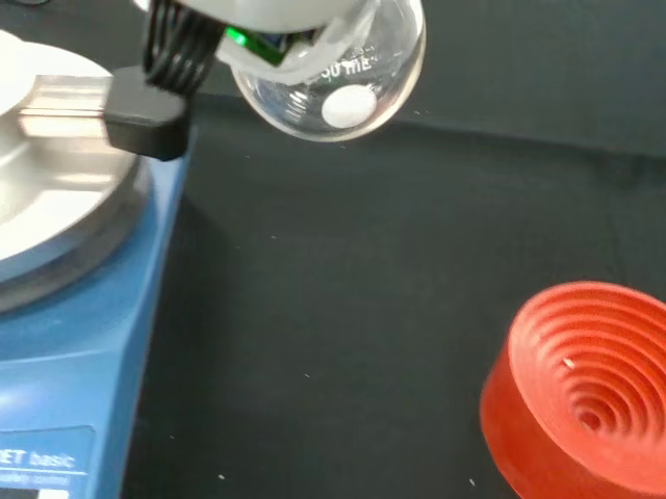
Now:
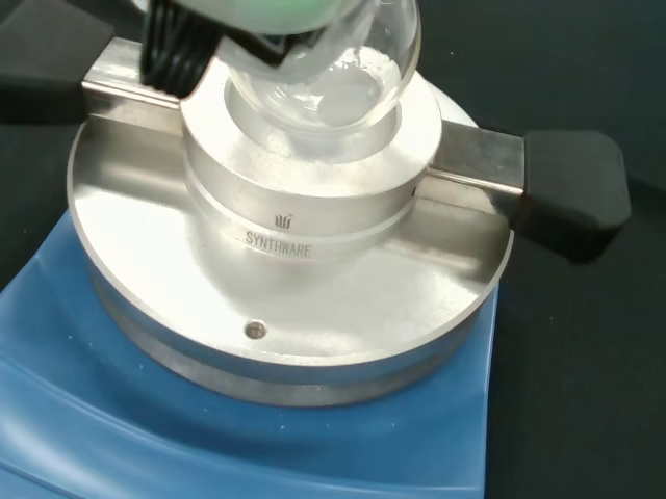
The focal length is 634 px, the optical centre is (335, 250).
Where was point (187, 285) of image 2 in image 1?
out of view
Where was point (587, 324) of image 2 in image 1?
[300, 235]
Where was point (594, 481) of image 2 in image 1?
[296, 350]
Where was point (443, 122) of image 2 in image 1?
[45, 75]
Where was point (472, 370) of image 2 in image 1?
[132, 270]
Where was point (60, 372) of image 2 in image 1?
out of view
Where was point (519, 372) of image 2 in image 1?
[237, 282]
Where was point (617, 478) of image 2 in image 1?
[316, 344]
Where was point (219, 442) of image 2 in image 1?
out of view
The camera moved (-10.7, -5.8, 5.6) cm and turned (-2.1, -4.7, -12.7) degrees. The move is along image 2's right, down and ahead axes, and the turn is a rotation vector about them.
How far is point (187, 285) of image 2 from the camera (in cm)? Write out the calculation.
Match in image 1: out of view, so can't triangulate
Depth: about 17.6 cm
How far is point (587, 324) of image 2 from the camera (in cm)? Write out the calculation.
Match in image 1: (300, 235)
Lens distortion: small
With the camera's turn undone = (300, 235) rotated by (2.1, 4.7, 12.7) degrees = (358, 210)
Disparity in x = 358 - 587 = -229 px
Pixels from centre = 358 - 335 = 23 px
Depth = (focal length * move right - pixels from centre * move ahead) / disparity = (634 * (-10.7) - 23 * 5.6) / (-229) = (-6783.8 - 128.8) / (-229) = -6912.6 / (-229) = 30.2 cm
